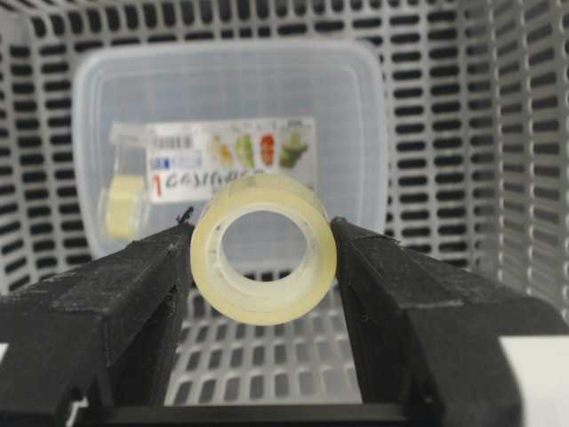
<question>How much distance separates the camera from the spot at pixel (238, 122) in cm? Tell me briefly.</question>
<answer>That's 38 cm.</answer>
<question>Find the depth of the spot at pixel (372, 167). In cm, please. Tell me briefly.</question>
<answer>Looks like 38 cm.</answer>
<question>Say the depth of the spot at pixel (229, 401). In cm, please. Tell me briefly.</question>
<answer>38 cm.</answer>
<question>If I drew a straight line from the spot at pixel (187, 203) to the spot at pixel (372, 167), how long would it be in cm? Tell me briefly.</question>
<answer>Somewhere around 13 cm.</answer>
